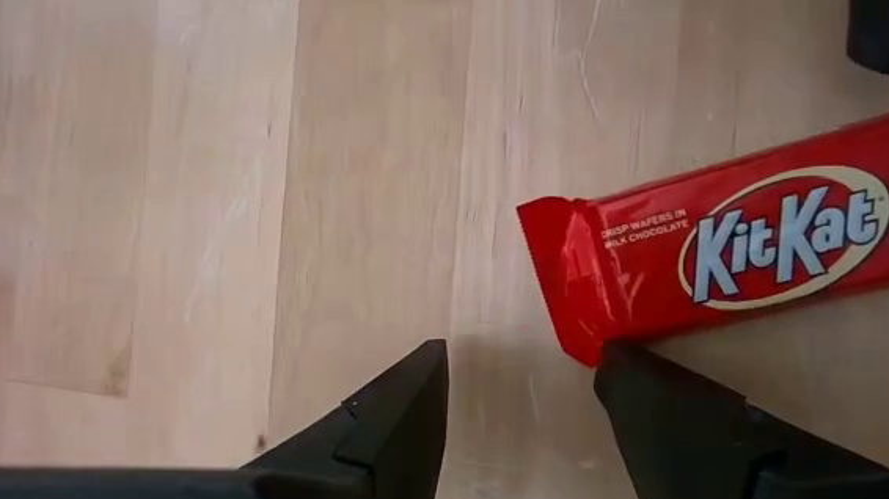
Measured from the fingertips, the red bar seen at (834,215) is 6.4 centimeters away.
